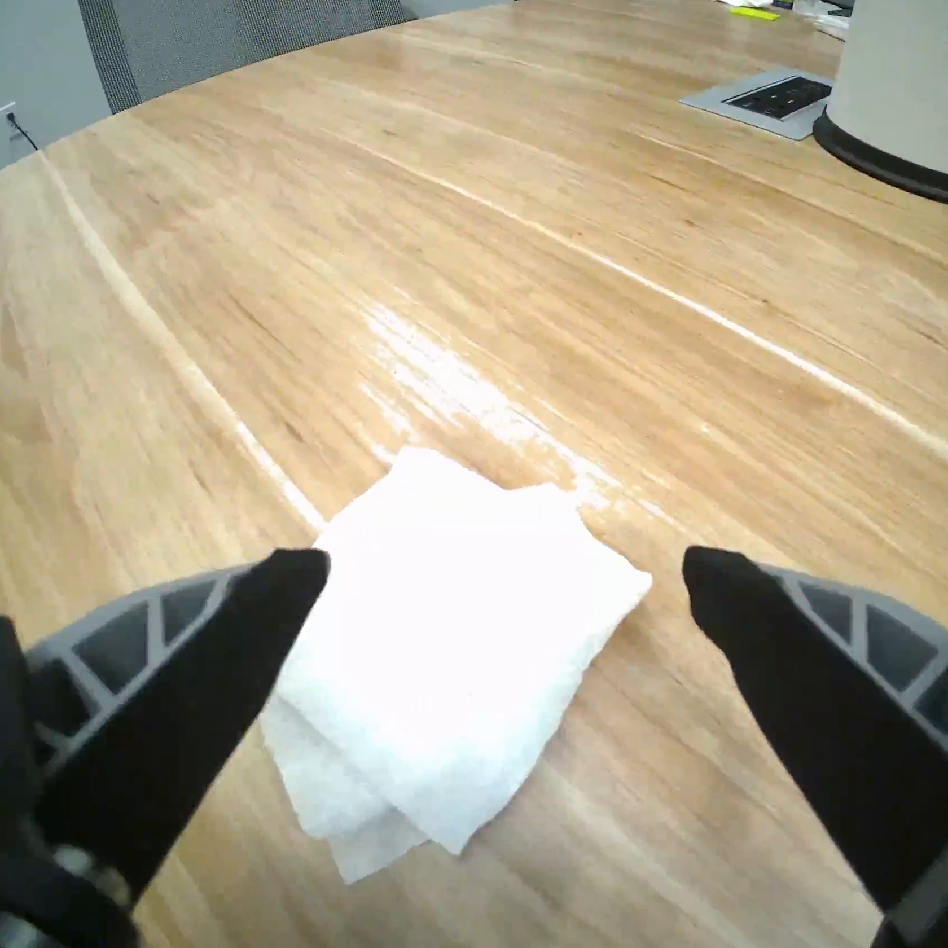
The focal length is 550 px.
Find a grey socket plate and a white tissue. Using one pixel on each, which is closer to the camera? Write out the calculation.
Grey socket plate: pixel (716, 98), depth ≈ 49.1 cm
White tissue: pixel (465, 611), depth ≈ 15.6 cm
Comparison: 15.6 < 49.1
Closer to the camera: white tissue
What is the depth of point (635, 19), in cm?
76.2
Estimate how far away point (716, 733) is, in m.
0.141
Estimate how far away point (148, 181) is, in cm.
38.8
